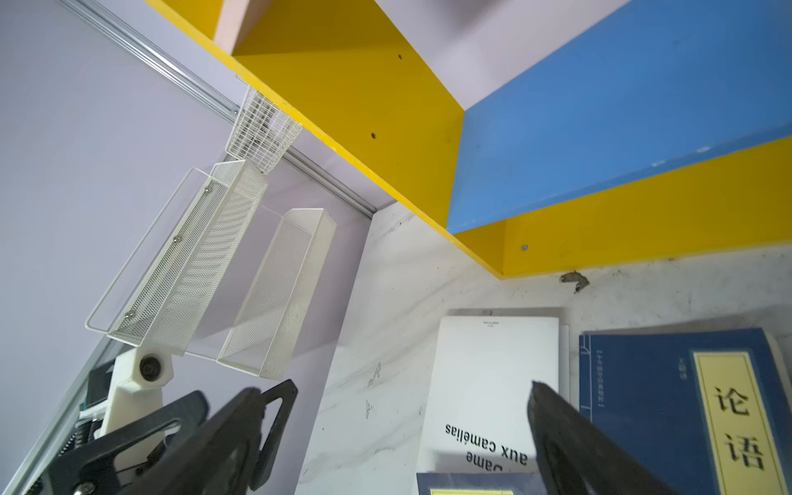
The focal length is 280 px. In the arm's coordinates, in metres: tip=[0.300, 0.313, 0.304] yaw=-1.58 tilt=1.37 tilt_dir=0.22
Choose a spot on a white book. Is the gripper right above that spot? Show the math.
White book: pixel (496, 353)
Where the gripper would land: (649, 477)
Offset right in the picture ≈ -0.086 m
Offset up in the picture ≈ 0.120 m
Picture right, in the arm's axes = (cos(yaw), sin(yaw)) = (cos(-1.58), sin(-1.58)) = (-0.009, -1.000)
Picture up, in the arm's axes = (-sin(yaw), cos(yaw)) = (1.000, -0.009)
Move = offset right × picture right + offset up × picture up = -0.086 × (-0.009, -1.000) + 0.120 × (1.000, -0.009) = (0.121, 0.085) m
Target = tip + move = (0.300, 0.313) + (0.121, 0.085) = (0.421, 0.398) m
Distance to move = √(0.121² + 0.085²) = 0.148 m
Lined up (within 0.02 m)? 0.148 ≥ 0.02, so no
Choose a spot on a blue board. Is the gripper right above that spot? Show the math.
Blue board: pixel (666, 90)
Where the gripper would land: (649, 477)
Offset right in the picture ≈ 0.165 m
Offset up in the picture ≈ 0.191 m
Picture right, in the arm's axes = (cos(yaw), sin(yaw)) = (cos(-1.58), sin(-1.58)) = (-0.009, -1.000)
Picture up, in the arm's axes = (-sin(yaw), cos(yaw)) = (1.000, -0.009)
Move = offset right × picture right + offset up × picture up = 0.165 × (-0.009, -1.000) + 0.191 × (1.000, -0.009) = (0.190, -0.167) m
Target = tip + move = (0.300, 0.313) + (0.190, -0.167) = (0.490, 0.146) m
Distance to move = √(0.190² + (-0.167)²) = 0.253 m
Lined up (within 0.02 m)? 0.253 ≥ 0.02, so no
